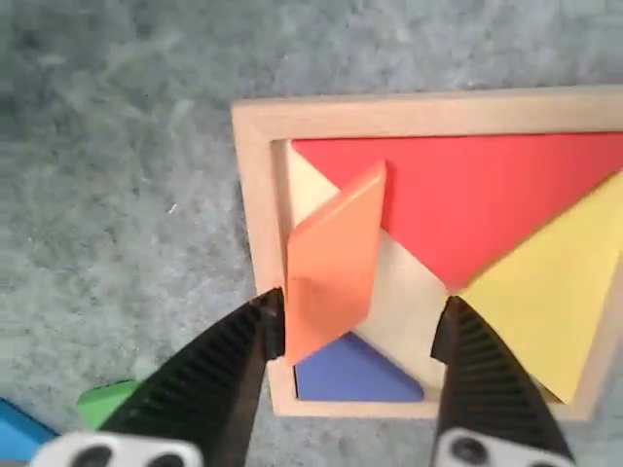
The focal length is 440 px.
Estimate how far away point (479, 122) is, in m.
0.119
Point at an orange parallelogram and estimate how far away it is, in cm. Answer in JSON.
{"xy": [331, 264], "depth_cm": 13.7}
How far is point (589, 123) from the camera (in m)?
0.118
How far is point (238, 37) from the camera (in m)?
0.118
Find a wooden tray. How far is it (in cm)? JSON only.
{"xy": [255, 244], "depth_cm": 14.0}
